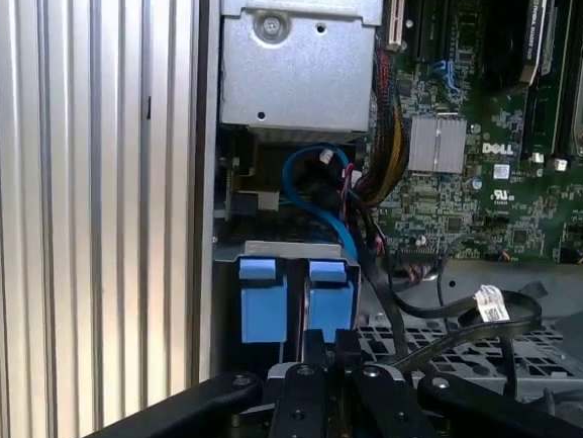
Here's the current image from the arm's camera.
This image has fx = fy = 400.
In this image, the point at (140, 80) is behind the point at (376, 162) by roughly 8 cm.
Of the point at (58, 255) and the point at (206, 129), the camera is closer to the point at (206, 129).
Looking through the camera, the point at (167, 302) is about 35 cm away.
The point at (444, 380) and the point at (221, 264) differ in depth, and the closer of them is the point at (444, 380).
